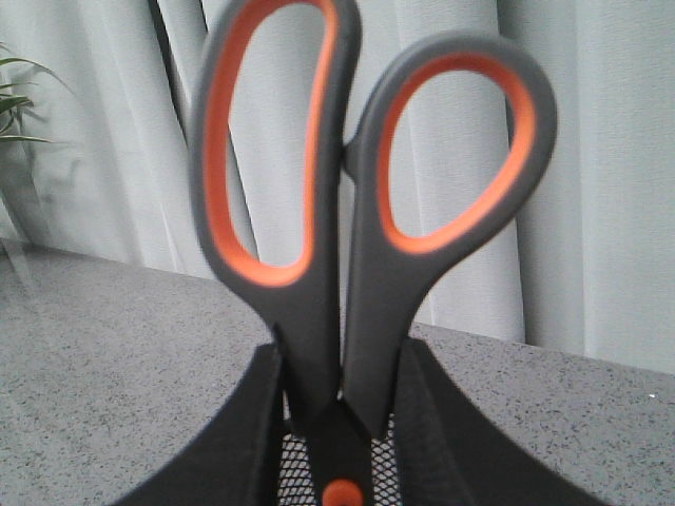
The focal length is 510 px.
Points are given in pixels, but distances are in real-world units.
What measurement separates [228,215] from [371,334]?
0.140 feet

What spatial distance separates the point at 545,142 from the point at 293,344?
0.074m

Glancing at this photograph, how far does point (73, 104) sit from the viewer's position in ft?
2.051

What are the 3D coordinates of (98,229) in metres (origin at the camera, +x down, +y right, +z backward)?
(-0.017, -0.325, -0.695)

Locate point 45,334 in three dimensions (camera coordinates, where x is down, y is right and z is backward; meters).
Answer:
(0.090, -0.285, -0.503)

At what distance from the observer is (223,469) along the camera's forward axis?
69 mm

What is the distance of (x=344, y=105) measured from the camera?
0.374 feet

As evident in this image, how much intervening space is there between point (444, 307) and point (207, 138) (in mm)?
335

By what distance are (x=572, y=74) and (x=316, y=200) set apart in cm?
27.5

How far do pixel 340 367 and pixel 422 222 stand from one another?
0.283m

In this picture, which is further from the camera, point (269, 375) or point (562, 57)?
point (562, 57)

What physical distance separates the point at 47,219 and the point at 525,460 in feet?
2.715

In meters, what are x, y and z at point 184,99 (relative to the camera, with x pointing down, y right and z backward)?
(-0.145, -0.160, -0.528)

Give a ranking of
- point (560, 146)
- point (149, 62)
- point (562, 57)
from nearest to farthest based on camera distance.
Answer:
point (562, 57)
point (560, 146)
point (149, 62)

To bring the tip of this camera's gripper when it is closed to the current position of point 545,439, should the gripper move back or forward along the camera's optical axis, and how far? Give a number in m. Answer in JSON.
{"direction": "forward", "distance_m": 0.176}

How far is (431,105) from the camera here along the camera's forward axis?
1.178ft

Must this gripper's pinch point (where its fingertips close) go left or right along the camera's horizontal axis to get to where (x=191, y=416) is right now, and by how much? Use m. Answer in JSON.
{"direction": "left", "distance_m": 0.102}

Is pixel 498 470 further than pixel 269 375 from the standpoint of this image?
No

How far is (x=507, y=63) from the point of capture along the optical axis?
11.4 centimetres

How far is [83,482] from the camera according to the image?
30.4cm

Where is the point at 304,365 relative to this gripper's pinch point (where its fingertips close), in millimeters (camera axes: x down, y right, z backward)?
(-4, -9, 0)

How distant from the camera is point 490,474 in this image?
65mm

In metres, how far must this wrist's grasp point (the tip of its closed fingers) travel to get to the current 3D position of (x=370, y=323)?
0.015

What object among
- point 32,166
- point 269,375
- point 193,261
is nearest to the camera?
point 269,375

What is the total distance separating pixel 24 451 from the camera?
1.106ft

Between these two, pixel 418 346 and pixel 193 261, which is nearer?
pixel 418 346

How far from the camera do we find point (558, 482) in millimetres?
63
